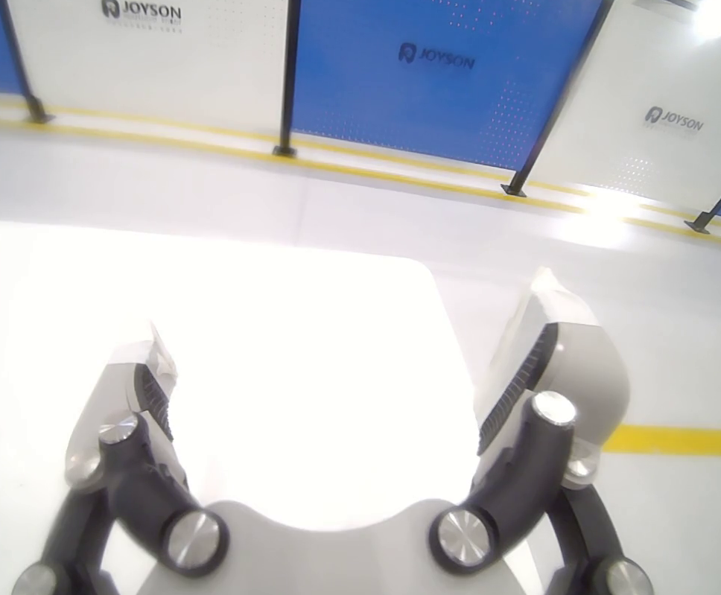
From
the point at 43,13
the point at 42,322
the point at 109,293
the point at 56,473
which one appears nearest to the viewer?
the point at 56,473

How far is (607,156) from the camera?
209.9 centimetres

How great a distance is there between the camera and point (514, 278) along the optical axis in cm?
161.9

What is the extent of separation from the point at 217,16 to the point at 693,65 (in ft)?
7.89

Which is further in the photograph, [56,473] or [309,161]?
[309,161]

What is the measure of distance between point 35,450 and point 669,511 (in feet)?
5.01

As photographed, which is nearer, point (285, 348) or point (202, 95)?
point (285, 348)

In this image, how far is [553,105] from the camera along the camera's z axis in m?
1.90

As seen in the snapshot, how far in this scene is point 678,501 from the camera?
3.558 ft

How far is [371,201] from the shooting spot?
5.933 feet

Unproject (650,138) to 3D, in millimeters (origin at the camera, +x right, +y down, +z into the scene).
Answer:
(1653, -908, 2021)

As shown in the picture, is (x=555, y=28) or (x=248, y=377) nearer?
(x=248, y=377)

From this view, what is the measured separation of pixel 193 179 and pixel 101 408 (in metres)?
1.83

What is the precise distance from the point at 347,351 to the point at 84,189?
1.71m

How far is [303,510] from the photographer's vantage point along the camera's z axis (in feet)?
0.80

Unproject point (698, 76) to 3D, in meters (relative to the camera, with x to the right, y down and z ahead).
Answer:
(1.780, -1.161, 1.801)

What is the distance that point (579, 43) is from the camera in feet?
5.61

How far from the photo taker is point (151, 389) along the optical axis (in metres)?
0.09

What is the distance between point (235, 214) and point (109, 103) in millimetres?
1107

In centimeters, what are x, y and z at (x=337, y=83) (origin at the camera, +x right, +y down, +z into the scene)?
(-12.3, -109.7, 180.3)

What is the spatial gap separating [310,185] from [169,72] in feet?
3.04

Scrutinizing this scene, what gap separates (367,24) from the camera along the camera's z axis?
1.64 metres

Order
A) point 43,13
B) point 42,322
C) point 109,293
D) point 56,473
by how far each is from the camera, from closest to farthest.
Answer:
point 56,473
point 42,322
point 109,293
point 43,13
